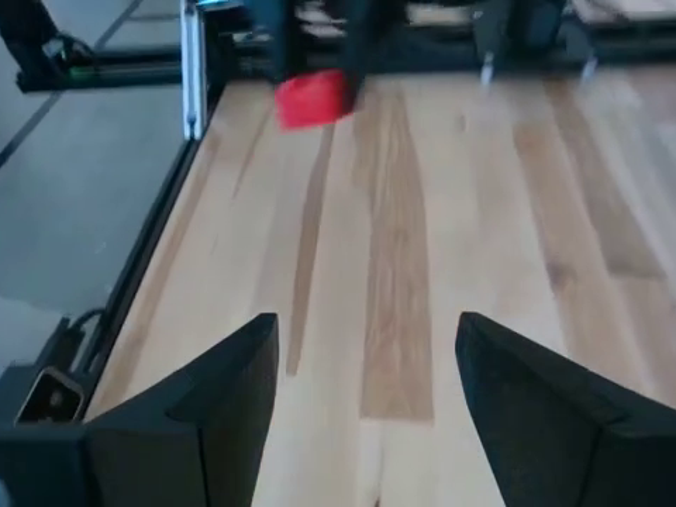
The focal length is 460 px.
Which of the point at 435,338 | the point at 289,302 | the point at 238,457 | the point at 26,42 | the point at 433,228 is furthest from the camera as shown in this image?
the point at 26,42

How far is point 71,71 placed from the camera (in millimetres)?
577

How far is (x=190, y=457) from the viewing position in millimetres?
56

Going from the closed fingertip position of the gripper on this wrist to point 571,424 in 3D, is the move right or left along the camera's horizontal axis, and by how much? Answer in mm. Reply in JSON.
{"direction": "right", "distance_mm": 25}

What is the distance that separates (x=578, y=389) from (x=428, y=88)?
0.49 m

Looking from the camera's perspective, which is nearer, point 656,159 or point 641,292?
point 641,292

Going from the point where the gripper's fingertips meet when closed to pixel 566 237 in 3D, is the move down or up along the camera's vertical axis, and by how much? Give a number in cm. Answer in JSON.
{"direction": "up", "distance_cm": 3.2}

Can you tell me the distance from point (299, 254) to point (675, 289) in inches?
10.87

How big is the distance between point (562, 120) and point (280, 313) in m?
0.34

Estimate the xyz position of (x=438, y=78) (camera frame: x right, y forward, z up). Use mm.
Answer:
(115, 524, 201)

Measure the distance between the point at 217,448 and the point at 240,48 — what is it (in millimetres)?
586

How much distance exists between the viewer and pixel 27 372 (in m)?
0.26

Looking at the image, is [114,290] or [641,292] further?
[114,290]

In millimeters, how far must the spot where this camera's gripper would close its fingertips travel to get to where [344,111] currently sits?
153

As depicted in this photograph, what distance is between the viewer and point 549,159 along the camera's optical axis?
1.385ft

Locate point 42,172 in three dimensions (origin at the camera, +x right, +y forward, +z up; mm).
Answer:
(-1205, 1808, 331)

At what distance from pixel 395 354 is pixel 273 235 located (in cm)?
14.8

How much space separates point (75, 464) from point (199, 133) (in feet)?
1.62

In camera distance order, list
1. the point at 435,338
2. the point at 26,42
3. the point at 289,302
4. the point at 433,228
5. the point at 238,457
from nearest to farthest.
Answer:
the point at 238,457
the point at 435,338
the point at 289,302
the point at 433,228
the point at 26,42

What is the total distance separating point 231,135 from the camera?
488mm

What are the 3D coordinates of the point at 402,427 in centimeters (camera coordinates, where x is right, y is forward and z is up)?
(3.9, 27.9, -10.7)

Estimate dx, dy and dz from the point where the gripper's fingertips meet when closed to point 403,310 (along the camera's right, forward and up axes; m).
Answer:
(0.040, 0.222, -0.023)

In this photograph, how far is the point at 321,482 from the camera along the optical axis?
26.1 centimetres

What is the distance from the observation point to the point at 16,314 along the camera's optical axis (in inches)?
25.06

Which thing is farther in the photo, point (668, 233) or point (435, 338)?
point (668, 233)

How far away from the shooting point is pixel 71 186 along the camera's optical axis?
1.73 meters

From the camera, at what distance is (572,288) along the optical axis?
33.3cm
